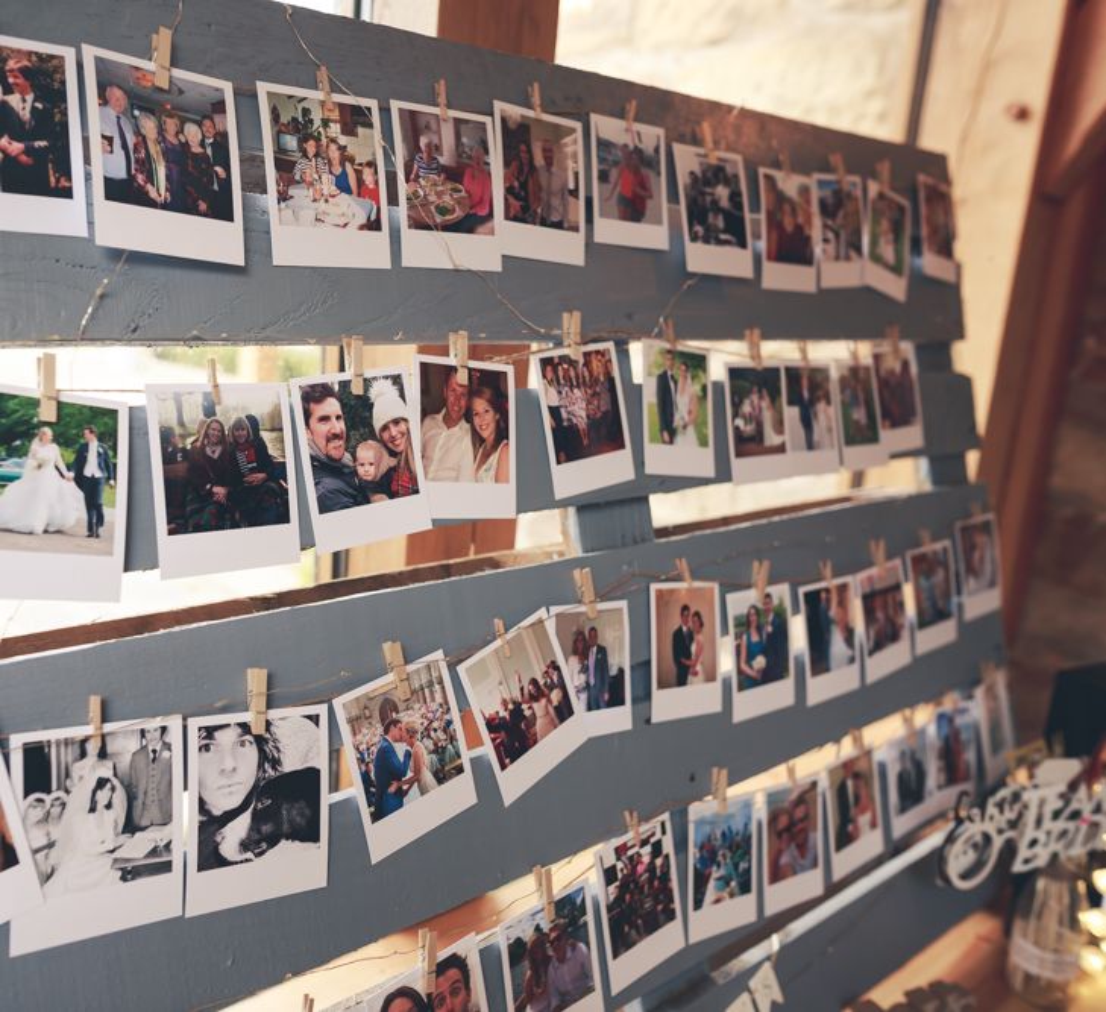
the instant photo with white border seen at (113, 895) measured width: 10 cm
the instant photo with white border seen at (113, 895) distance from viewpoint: 80 cm
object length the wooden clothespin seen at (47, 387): 3 cm
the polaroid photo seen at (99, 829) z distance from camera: 80 cm
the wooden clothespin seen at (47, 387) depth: 77 cm
